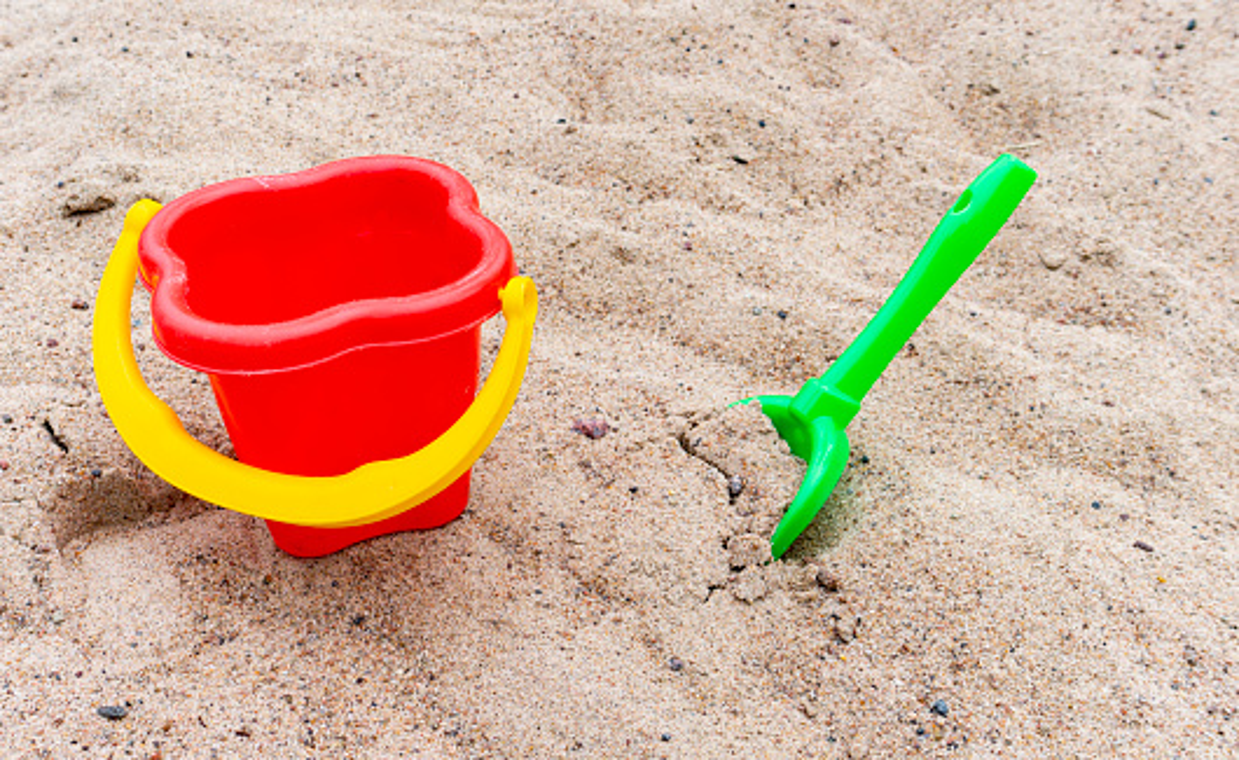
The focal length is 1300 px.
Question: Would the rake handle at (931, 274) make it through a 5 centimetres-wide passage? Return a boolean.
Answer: true

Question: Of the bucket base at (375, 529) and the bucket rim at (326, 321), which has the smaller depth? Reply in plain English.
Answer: Between the bucket base at (375, 529) and the bucket rim at (326, 321), the one that comes first in depth is the bucket rim.

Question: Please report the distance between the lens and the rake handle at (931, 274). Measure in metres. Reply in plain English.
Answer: Looking through the camera, the rake handle at (931, 274) is about 0.572 metres away.

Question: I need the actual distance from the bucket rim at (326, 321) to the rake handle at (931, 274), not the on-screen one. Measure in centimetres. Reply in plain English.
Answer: The real-world distance between the bucket rim at (326, 321) and the rake handle at (931, 274) is approximately 26.5 centimetres.

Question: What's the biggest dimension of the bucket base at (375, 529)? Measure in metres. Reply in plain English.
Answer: Measured end to end, the bucket base at (375, 529) is approximately 0.085 metres.

